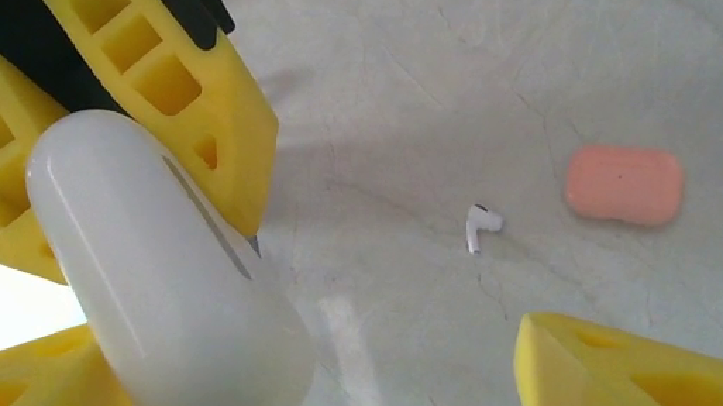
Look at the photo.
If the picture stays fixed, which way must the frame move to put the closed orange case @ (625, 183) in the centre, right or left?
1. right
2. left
1
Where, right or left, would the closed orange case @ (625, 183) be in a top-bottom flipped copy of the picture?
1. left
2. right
2
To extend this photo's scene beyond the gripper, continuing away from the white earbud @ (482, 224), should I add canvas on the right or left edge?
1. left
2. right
1
